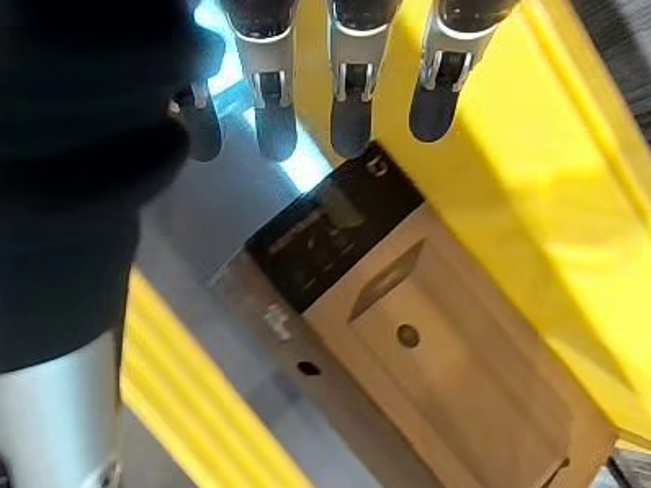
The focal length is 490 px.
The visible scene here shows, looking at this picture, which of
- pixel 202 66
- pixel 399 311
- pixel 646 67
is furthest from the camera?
pixel 399 311

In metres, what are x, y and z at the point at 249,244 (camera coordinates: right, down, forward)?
(-0.099, 0.001, 0.636)

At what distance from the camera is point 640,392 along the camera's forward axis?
64.6 cm

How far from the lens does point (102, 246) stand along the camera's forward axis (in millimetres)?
67

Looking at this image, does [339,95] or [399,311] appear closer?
[339,95]

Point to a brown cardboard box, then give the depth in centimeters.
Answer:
(458,357), 71.5 centimeters

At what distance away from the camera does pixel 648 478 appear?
1052 mm

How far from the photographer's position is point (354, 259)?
683 mm

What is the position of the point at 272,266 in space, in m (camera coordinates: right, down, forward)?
(-0.069, 0.028, 0.638)

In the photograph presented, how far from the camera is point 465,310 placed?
71.7 centimetres

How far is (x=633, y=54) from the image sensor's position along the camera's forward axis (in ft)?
1.848

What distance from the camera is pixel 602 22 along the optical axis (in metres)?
0.562

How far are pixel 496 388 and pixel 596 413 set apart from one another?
6.42 inches

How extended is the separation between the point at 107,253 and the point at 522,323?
2.508 feet

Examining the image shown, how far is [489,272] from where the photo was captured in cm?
70.8

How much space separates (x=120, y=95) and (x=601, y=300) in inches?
25.40

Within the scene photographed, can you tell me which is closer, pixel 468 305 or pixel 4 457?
pixel 4 457

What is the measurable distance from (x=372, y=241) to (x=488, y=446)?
1.083 ft
